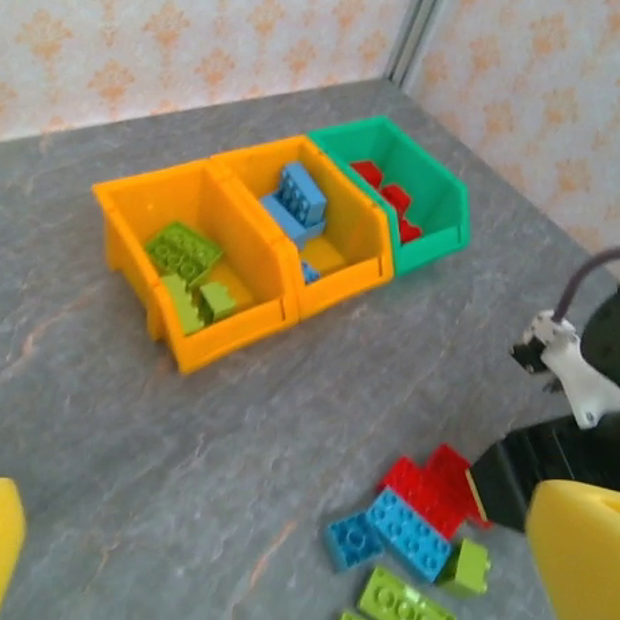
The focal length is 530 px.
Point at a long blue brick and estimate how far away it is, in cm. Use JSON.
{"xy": [305, 233], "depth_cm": 55.6}
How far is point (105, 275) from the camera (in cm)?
50.4
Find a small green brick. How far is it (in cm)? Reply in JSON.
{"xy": [463, 576], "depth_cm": 36.6}
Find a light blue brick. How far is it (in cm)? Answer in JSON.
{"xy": [418, 545], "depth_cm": 38.2}
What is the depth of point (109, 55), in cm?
61.3
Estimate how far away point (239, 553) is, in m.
0.376
